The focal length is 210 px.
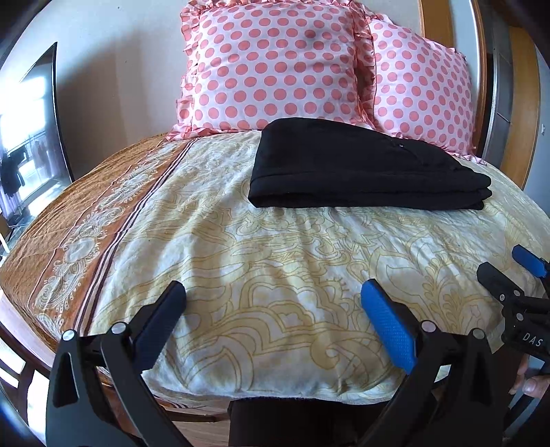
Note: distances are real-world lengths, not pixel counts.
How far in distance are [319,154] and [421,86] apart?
45.1 centimetres

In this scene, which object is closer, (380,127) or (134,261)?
(134,261)

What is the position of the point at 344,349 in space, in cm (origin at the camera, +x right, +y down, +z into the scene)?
(3.4, 6.0, 8.5)

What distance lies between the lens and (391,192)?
0.176 meters

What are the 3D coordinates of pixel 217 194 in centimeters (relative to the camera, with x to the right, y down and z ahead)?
(-5.8, -3.0, 20.7)

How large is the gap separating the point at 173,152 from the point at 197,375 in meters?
0.382

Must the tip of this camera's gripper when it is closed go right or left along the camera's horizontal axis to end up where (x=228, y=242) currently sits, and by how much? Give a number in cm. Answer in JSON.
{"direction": "left", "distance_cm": 3.4}

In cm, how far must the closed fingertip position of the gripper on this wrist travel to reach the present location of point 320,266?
3.1

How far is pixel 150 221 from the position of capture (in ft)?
0.544

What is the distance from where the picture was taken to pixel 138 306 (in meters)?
0.100

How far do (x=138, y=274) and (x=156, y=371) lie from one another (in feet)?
0.223

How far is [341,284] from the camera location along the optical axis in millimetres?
120

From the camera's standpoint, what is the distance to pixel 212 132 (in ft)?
1.519

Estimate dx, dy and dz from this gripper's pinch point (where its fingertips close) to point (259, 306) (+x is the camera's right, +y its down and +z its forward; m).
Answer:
(-0.008, 0.009, -0.023)

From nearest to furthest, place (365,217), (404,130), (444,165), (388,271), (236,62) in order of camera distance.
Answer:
(388,271)
(365,217)
(444,165)
(236,62)
(404,130)

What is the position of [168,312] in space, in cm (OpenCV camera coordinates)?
(-5.1, 4.3, 8.6)

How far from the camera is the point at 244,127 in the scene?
0.451 m

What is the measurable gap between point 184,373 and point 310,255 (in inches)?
4.19

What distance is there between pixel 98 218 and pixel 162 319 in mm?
191

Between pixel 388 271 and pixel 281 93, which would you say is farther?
pixel 281 93

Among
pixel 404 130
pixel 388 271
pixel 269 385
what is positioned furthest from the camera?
pixel 404 130

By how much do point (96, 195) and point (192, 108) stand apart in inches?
14.58

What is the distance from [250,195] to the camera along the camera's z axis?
0.585 ft

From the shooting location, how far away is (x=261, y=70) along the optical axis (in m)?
0.391

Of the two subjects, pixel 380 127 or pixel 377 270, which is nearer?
pixel 377 270

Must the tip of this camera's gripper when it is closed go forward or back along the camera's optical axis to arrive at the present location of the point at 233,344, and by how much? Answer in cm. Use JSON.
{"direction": "back", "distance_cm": 4.2}

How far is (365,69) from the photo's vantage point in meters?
0.442
